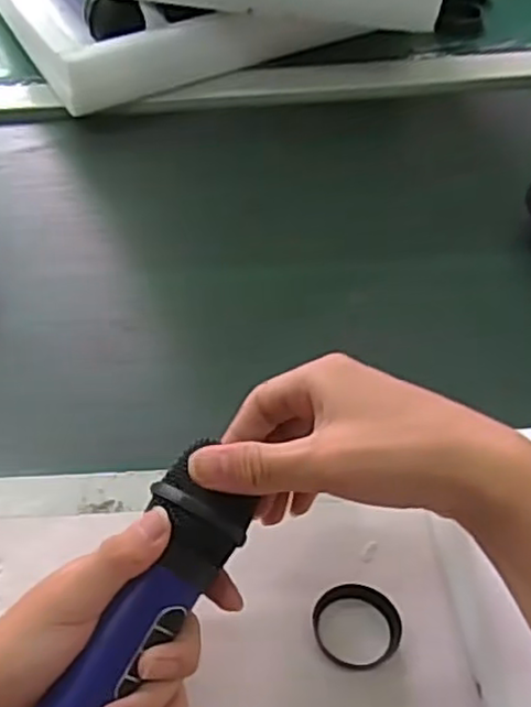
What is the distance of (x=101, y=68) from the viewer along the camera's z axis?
2.231 ft

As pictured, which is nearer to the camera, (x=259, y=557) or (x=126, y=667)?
(x=126, y=667)

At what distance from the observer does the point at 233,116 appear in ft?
2.41

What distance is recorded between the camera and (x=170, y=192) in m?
0.69

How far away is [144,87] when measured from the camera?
0.70 m

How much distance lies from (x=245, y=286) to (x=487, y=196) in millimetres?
196

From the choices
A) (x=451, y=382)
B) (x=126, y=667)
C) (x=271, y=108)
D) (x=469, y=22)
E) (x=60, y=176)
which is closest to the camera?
(x=126, y=667)

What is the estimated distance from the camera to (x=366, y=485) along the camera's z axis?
300mm

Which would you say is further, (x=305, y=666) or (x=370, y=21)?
(x=370, y=21)

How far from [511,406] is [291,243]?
0.22 m

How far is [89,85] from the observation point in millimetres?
681

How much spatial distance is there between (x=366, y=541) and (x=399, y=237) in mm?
310

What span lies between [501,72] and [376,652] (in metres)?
0.56

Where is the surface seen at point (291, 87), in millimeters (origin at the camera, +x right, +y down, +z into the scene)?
(18, -233, 750)

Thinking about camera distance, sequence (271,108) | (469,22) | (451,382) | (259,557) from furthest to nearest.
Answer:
1. (469,22)
2. (271,108)
3. (451,382)
4. (259,557)

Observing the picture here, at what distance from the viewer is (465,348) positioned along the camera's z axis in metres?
0.60

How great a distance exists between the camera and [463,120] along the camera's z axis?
691mm

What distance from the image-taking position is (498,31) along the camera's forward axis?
2.689 feet

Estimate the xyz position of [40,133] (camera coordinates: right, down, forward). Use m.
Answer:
(-0.206, -0.194, 0.706)

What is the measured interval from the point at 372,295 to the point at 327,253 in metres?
0.05

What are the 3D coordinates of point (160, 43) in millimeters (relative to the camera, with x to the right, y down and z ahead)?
(-93, -255, 691)

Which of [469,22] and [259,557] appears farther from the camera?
[469,22]

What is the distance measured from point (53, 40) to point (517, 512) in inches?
23.28
